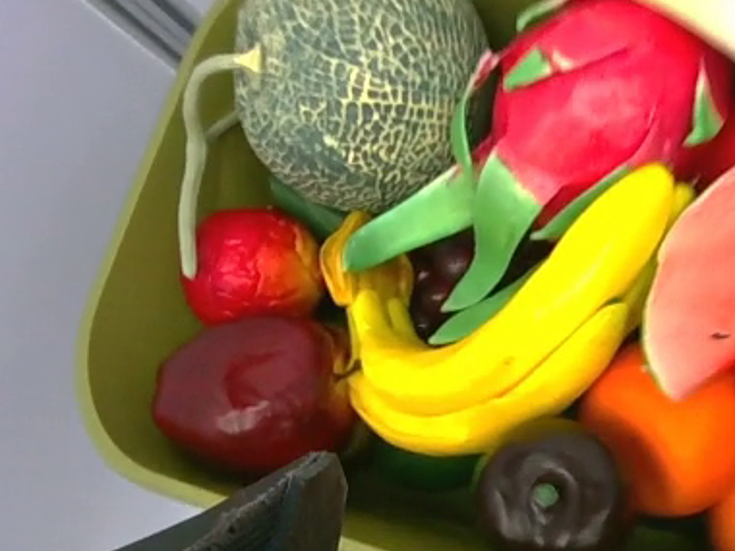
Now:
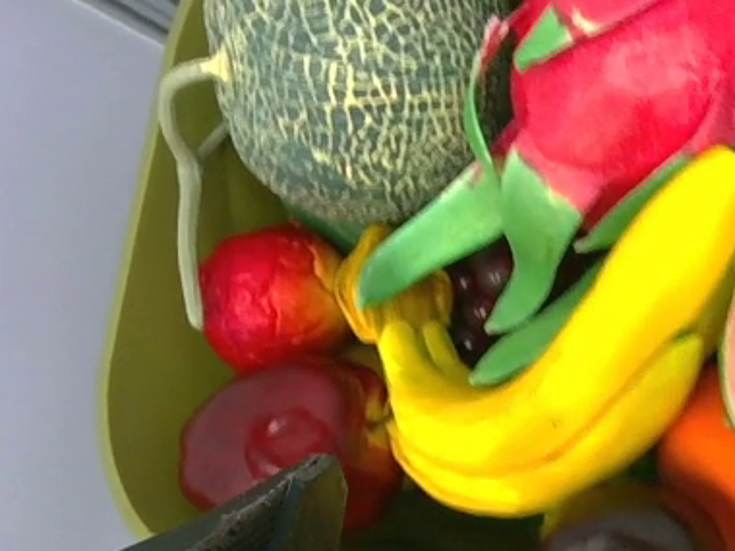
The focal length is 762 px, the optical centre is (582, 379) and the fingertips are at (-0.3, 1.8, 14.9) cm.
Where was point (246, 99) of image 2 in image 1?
[274, 88]
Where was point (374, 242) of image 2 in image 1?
[358, 223]
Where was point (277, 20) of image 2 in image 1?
[314, 28]
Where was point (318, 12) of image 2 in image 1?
[349, 28]
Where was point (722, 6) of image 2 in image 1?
[662, 65]
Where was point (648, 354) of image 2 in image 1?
[588, 312]
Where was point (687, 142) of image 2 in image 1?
[628, 159]
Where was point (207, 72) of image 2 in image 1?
[240, 64]
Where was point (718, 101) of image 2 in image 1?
[654, 132]
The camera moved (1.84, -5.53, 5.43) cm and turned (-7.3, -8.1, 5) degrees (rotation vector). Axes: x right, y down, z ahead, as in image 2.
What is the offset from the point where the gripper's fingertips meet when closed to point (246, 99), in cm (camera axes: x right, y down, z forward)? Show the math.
In image 1: (274, 88)
Lens distortion: small
Corrected for the turn = (274, 88) rotated by (7.3, 8.1, -5) degrees = (352, 12)
Disparity in x = 352 − 246 = 106 px
Pixels from centre = 352 − 582 = -230 px
Depth = (focal length × move right − pixels from centre × move ahead) / disparity = (762 × 1.84 − (-230) × 5.43) / 106 = (1402.08 − (-1248.9)) / 106 = 2650.98 / 106 = 25.0 cm
Right of the camera = (x − centre x) × depth / focal length = (246 − 582) × 25.0 / 762 = -11.0 cm
Down from the camera = (y − centre y) × depth / focal length = (99 − 379) × 25.0 / 762 = -9.2 cm
From the fingertips = (right, down, depth) − fingertips = (-11.0, -9.2, 25.0) − (-0.3, 1.8, 14.9) = (-10.7, -11.0, 10.1) cm
Between the fingers? no
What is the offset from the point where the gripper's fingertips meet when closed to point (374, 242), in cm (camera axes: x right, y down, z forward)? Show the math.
In image 1: (358, 223)
Lens distortion: small
Corrected for the turn = (358, 223) rotated by (7.3, 8.1, -5) degrees = (449, 141)
Disparity in y = 141 − 242 = -101 px
Pixels from centre = 141 − 379 = -238 px
Depth = (focal length × move down − pixels from centre × move ahead) / disparity = (762 × (-5.53) − (-238) × 5.43) / (-101) = (-4213.86 − (-1292.34)) / (-101) = -2921.52 / (-101) = 28.9 cm
Right of the camera = (x − centre x) × depth / focal length = (374 − 582) × 28.9 / 762 = -7.9 cm
Down from the camera = (y − centre y) × depth / focal length = (242 − 379) × 28.9 / 762 = -5.2 cm
From the fingertips = (right, down, depth) − fingertips = (-7.9, -5.2, 28.9) − (-0.3, 1.8, 14.9) = (-7.6, -7.0, 14.0) cm
Between the fingers? no
